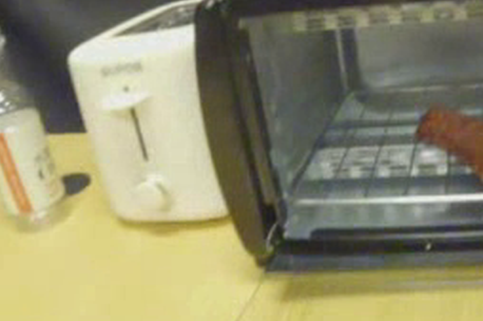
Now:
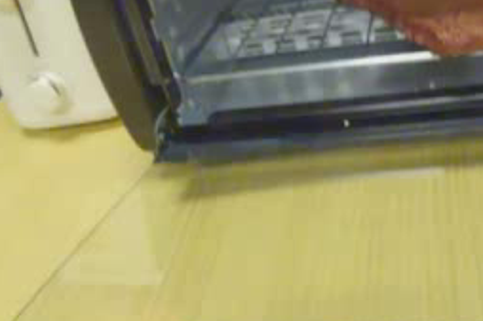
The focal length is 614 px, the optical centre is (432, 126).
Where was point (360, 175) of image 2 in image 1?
[436, 289]
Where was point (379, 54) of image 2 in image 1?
[458, 191]
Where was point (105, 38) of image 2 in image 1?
[233, 166]
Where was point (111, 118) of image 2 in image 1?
[211, 221]
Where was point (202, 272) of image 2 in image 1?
out of view
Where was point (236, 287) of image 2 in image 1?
out of view
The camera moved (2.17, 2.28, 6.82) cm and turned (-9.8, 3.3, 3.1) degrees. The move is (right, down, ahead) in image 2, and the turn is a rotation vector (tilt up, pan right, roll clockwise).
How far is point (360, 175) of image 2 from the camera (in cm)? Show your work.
In image 1: (436, 289)
Lens distortion: too large to triangulate
Estimated depth: about 30.4 cm
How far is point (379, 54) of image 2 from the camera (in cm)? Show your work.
In image 1: (458, 191)
Lens distortion: too large to triangulate
Estimated depth: about 32.9 cm
